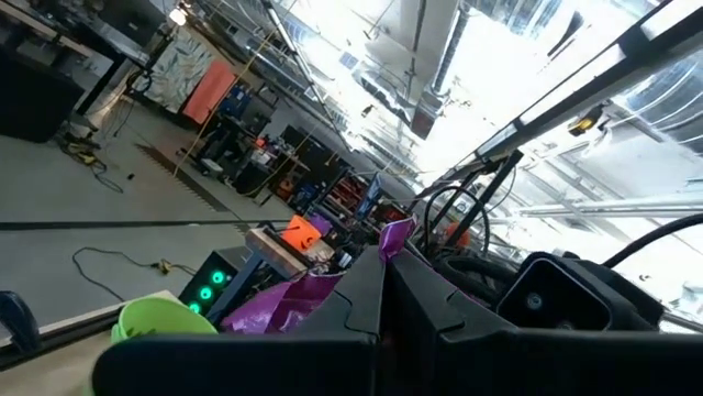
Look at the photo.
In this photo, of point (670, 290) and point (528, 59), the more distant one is point (670, 290).
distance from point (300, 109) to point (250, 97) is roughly 0.80 meters
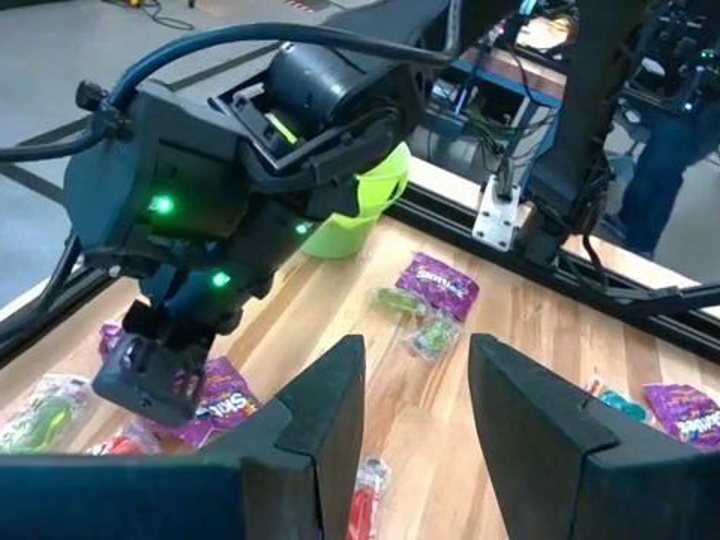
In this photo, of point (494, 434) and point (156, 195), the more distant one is point (156, 195).
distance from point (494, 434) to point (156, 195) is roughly 0.18 meters
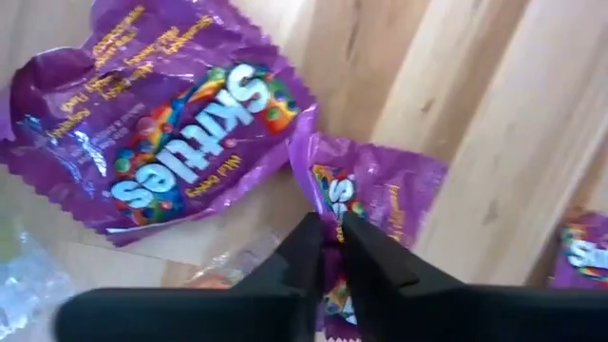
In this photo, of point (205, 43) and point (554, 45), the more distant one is point (554, 45).
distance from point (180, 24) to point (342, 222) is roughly 0.08 meters
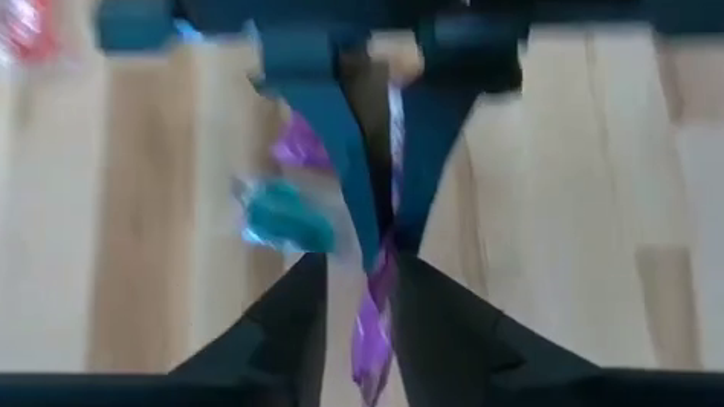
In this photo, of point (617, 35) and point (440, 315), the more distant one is point (617, 35).
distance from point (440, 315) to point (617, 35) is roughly 0.29 meters
